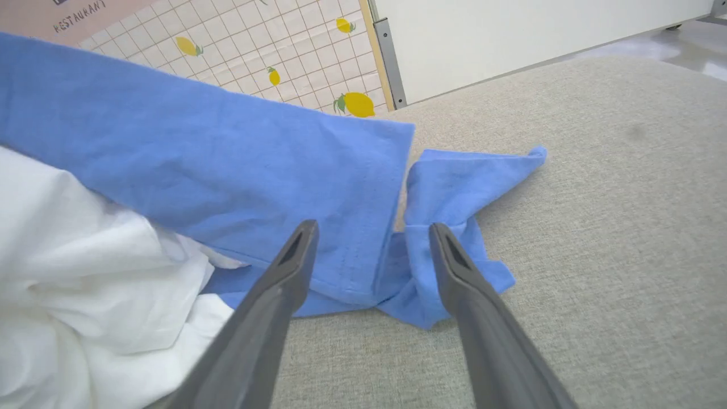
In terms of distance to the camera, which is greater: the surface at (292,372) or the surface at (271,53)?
surface at (271,53)
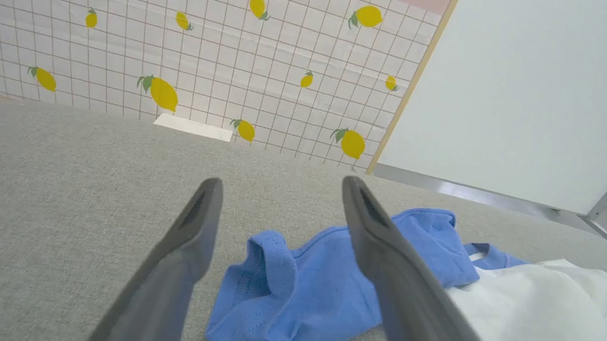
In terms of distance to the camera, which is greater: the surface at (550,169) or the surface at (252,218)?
surface at (550,169)
